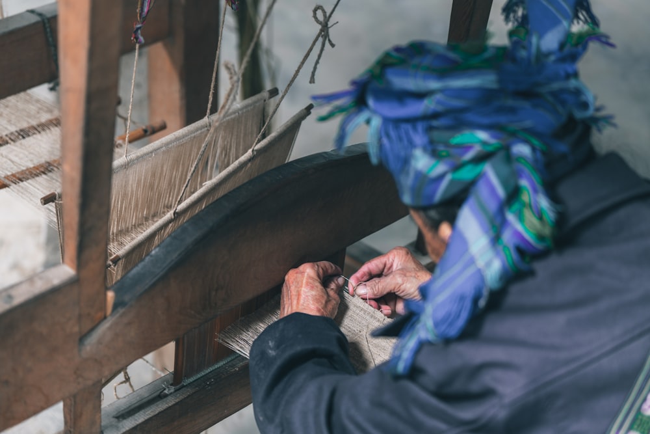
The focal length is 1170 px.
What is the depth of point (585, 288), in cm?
138.8
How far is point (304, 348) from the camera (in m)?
1.605
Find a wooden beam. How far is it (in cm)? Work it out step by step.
Pixel: (245, 250)
Endpoints: (81, 349), (383, 170)
Apparent size = √((383 - 81)² + (349 - 170)²) = 351 px
Physical size ≈ 50.9 cm
Distance from the camera = focal length · physical size / apparent size = 1170 · 50.9 / 351 = 169.7 cm
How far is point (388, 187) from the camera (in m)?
1.925
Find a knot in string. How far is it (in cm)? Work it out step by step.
Pixel: (322, 36)
Endpoints: (315, 82), (324, 8)
Apparent size = √((324 - 315)² + (82 - 8)²) = 75 px
Physical size ≈ 11.6 cm
Distance from the camera = focal length · physical size / apparent size = 1170 · 11.6 / 75 = 181.0 cm
